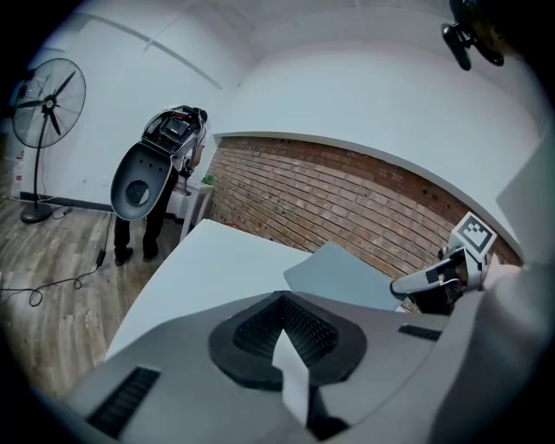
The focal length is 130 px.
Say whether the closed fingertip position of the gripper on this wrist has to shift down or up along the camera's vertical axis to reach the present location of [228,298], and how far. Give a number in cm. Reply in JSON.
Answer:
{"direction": "down", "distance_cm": 6.7}

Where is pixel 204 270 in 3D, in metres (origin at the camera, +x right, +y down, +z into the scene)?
(-0.136, 0.088, 0.215)

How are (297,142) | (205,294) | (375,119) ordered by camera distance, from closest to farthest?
(205,294) < (375,119) < (297,142)

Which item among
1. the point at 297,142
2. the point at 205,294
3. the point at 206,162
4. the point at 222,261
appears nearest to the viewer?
the point at 205,294

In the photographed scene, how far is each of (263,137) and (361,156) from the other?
3.145 feet

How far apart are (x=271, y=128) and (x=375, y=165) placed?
0.850 m

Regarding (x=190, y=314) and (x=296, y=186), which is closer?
(x=190, y=314)

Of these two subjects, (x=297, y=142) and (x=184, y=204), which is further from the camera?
(x=184, y=204)

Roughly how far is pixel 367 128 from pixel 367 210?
50.0 centimetres

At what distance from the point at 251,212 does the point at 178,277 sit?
101.6 centimetres

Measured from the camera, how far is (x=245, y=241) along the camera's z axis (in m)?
0.424

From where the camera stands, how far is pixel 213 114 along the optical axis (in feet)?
4.776

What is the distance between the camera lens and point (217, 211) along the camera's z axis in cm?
144.1

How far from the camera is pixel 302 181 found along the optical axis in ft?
3.083

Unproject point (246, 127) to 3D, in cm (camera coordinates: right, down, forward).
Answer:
(-32.0, -96.6, 114.3)

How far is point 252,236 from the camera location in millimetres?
499

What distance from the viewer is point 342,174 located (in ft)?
2.598

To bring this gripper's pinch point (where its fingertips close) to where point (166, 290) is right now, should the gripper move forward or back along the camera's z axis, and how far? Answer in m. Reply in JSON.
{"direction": "forward", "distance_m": 0.026}

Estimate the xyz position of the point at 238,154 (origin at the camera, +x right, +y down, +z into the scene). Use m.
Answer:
(-0.463, -0.787, 1.379)

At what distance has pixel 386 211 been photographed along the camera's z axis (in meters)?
0.640

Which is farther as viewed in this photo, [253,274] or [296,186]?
[296,186]

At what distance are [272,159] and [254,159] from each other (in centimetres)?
23.7

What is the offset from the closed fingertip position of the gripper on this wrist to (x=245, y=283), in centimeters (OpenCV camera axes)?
(-7.1, 6.4, 12.9)

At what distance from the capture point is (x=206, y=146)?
1601 millimetres

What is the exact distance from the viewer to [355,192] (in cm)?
74.5

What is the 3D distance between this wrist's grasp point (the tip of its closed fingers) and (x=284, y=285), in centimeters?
19.6

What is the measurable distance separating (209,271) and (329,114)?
109.8 cm
